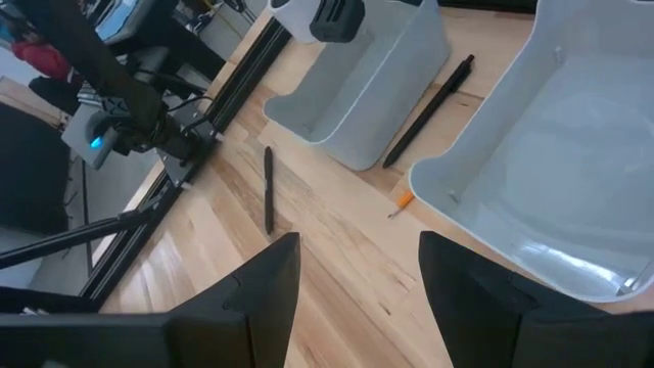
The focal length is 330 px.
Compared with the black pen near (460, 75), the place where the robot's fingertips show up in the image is lower.
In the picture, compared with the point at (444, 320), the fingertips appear higher.
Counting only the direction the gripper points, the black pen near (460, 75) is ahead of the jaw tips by 25.8 cm.
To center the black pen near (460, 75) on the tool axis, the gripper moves 12.3 cm right and 4.3 cm up.
